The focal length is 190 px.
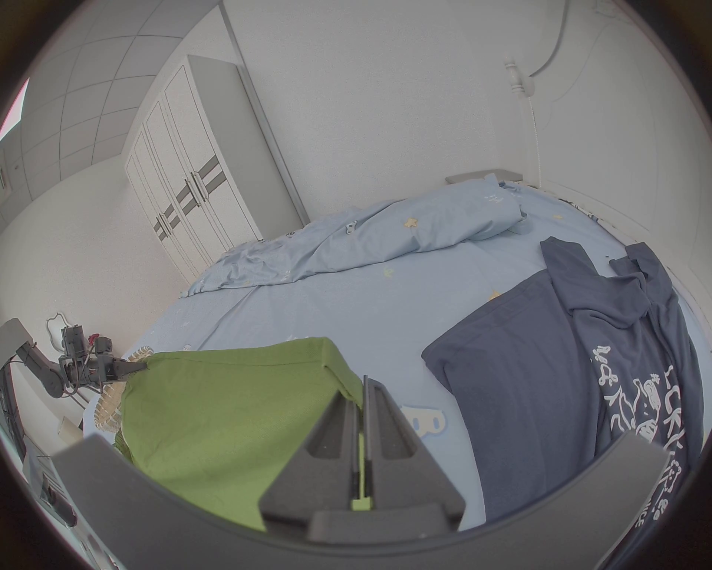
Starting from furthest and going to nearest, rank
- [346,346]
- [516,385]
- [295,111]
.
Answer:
[295,111] > [346,346] > [516,385]

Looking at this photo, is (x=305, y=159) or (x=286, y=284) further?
(x=305, y=159)

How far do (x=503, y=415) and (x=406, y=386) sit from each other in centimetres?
10.4

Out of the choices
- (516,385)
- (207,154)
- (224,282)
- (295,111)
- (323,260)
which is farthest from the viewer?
(295,111)

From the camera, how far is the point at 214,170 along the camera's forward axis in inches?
37.30

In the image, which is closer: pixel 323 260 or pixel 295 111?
pixel 323 260

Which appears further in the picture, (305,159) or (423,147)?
(305,159)

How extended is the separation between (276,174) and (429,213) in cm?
141.6

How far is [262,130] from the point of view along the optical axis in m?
1.169

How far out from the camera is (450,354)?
0.626 ft

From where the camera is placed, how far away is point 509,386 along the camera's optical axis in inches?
5.52

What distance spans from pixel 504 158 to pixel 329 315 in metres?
1.412

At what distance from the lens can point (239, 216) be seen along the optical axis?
1.135 meters

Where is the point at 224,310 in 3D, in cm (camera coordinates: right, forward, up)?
(-40.6, 52.5, -7.9)

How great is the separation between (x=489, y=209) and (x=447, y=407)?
16.46 inches

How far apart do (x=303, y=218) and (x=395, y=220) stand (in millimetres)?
1310

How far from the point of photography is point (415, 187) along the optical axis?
1229mm

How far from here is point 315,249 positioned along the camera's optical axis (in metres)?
0.541

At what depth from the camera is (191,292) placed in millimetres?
878

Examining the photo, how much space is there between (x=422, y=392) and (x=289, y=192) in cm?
168.3

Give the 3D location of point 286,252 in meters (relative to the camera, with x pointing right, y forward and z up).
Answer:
(-0.218, 0.583, 0.103)

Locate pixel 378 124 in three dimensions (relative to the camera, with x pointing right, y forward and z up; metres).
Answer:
(0.155, 1.038, 1.068)

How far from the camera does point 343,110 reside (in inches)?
40.23
